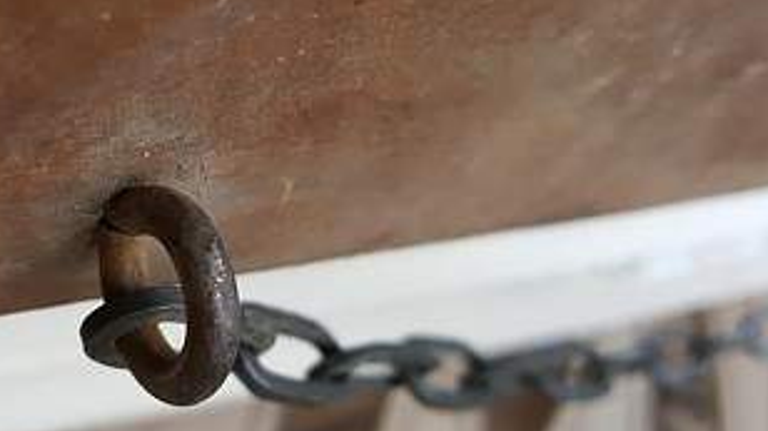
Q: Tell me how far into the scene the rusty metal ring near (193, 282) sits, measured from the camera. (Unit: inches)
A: 18.7
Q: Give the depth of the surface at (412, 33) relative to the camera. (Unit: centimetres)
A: 49.2
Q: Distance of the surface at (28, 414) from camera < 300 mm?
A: no
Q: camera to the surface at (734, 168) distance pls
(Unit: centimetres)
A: 61.6
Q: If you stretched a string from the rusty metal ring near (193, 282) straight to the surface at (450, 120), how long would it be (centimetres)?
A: 8.5
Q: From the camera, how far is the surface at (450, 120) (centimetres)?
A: 53.2
